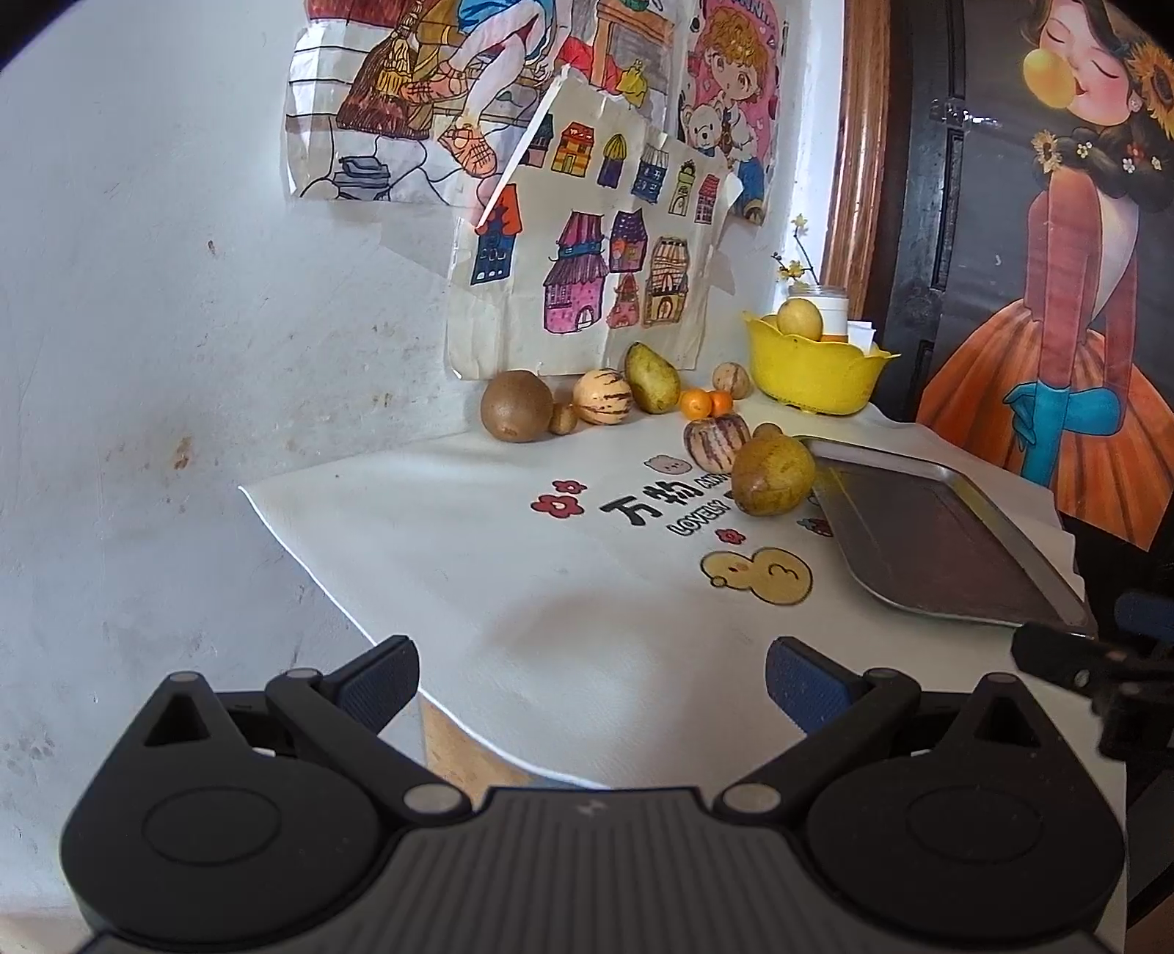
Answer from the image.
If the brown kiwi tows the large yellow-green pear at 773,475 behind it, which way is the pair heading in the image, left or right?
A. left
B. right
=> A
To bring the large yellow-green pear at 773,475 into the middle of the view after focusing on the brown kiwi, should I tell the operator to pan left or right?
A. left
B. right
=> B
